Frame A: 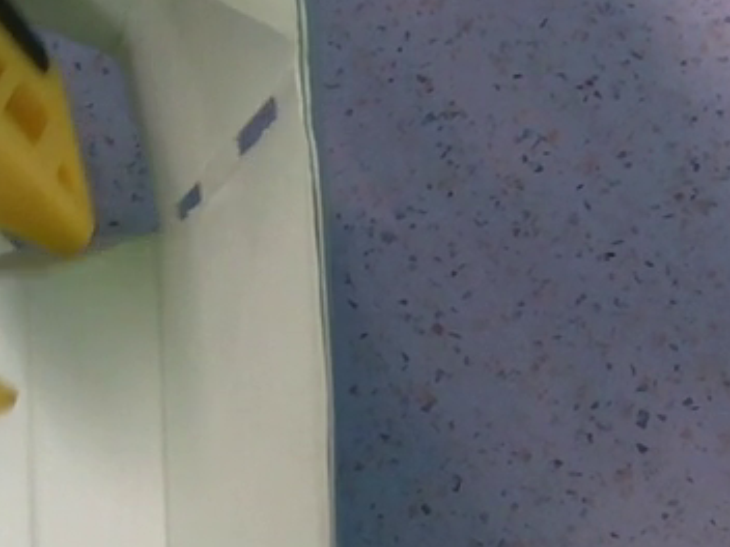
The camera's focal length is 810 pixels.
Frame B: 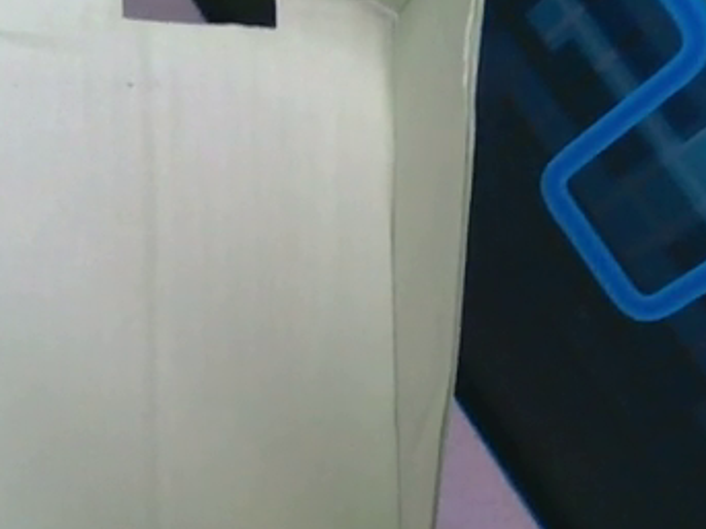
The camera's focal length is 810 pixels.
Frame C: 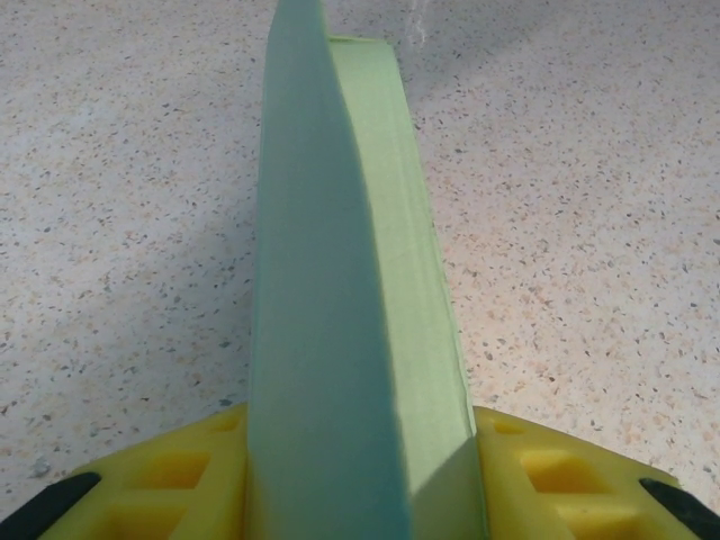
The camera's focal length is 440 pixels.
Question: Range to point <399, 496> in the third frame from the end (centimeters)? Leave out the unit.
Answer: 21.4

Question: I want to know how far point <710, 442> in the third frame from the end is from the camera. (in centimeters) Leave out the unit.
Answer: 21.4

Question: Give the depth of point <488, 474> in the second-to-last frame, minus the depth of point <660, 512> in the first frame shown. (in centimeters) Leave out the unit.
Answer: 37.3

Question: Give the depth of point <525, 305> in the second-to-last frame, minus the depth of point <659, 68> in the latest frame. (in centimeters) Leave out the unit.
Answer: 28.1

